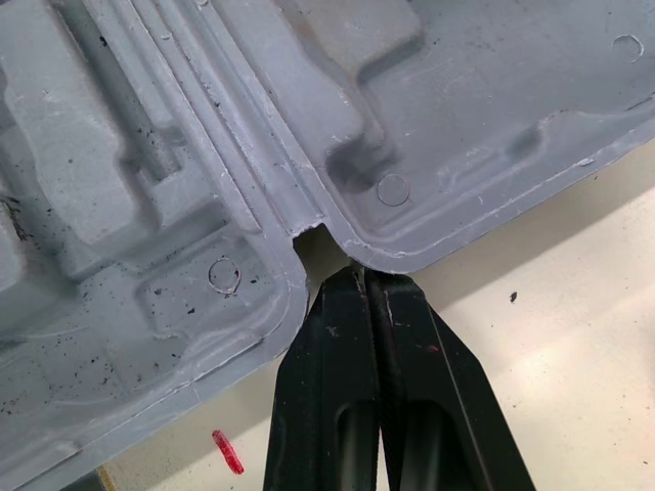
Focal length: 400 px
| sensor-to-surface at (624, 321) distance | 10 centimeters |
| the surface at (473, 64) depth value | 10 centimeters |
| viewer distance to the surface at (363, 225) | 9 centimeters |
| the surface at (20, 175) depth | 10 centimeters |
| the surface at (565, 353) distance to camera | 10 centimeters |
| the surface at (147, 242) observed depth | 9 centimeters |
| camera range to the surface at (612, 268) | 10 centimeters |
